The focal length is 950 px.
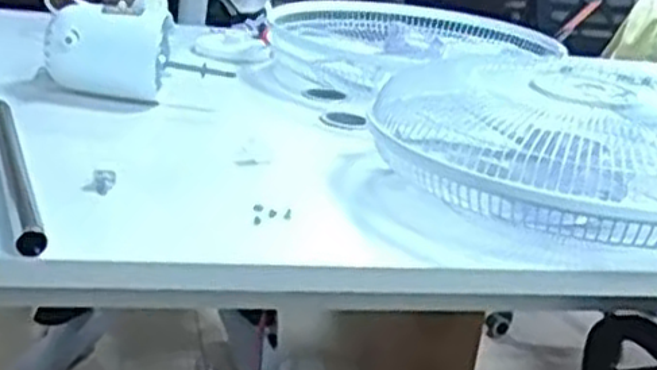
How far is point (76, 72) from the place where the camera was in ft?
3.876

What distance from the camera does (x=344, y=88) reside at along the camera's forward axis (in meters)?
1.381

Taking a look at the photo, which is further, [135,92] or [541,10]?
[541,10]

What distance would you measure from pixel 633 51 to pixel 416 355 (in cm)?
90.1

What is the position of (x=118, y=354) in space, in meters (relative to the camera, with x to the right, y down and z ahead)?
(-0.498, 0.401, 2.249)

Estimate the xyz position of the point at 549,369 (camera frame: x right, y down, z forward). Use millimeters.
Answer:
(533, 444, 2279)

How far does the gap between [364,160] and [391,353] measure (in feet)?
3.683

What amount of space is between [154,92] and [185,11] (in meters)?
0.929

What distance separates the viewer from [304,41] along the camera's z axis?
1449 millimetres

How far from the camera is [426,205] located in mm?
938

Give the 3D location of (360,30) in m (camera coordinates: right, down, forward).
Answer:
(0.055, -0.262, 1.609)

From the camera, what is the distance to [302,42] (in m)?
1.438

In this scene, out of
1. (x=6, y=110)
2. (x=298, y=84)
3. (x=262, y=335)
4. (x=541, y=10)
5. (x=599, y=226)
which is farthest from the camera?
(x=541, y=10)

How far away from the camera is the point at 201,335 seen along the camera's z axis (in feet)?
7.432

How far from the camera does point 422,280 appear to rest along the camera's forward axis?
2.835 feet

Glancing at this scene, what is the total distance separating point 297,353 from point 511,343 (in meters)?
0.606

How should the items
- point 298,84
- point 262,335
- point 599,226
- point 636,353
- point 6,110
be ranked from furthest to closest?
point 262,335
point 298,84
point 636,353
point 6,110
point 599,226

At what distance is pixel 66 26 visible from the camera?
116.8 cm

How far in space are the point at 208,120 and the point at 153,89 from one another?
116 millimetres

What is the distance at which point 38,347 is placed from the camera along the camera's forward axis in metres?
2.139

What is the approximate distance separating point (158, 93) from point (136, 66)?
0.046m

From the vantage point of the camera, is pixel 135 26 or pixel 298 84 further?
pixel 298 84
